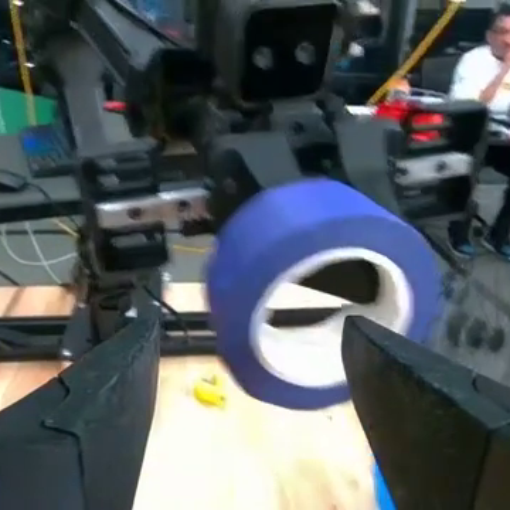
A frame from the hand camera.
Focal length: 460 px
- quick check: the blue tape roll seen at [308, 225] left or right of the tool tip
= right
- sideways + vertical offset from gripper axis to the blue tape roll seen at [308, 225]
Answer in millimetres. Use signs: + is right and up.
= 12, 24
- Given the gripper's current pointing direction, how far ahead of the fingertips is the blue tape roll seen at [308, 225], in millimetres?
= 8
